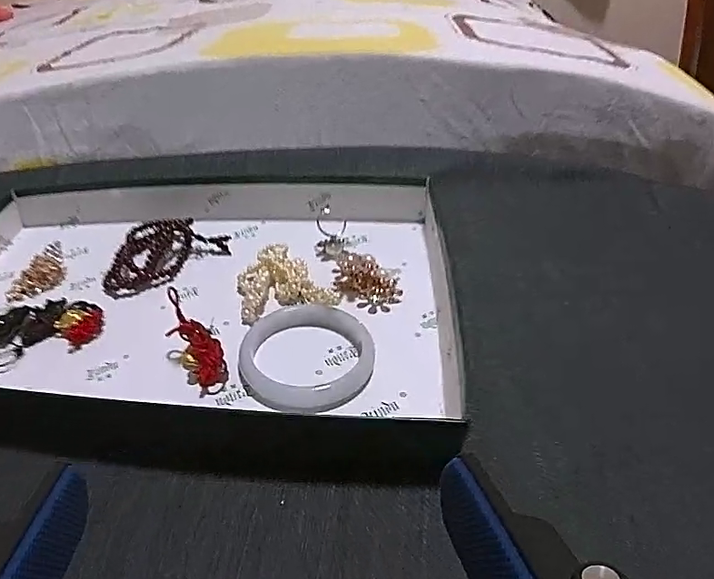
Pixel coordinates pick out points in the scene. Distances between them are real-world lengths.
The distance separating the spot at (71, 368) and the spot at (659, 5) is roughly 220.7 centimetres.
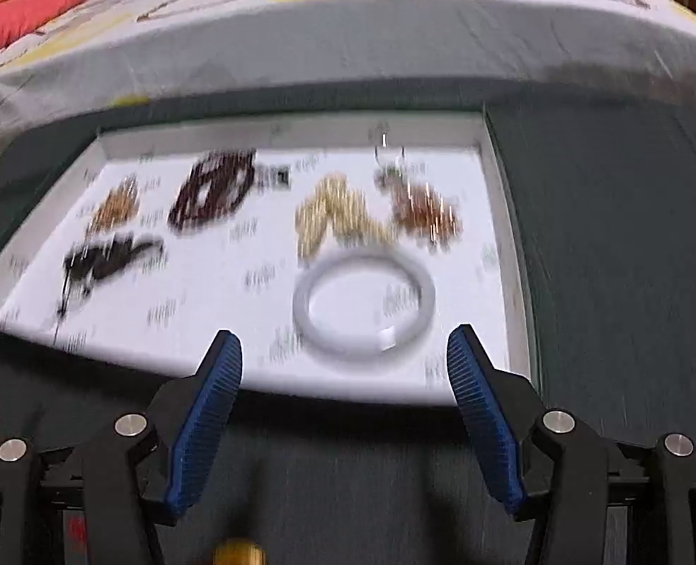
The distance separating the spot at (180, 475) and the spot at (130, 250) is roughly 21.7 centimetres.
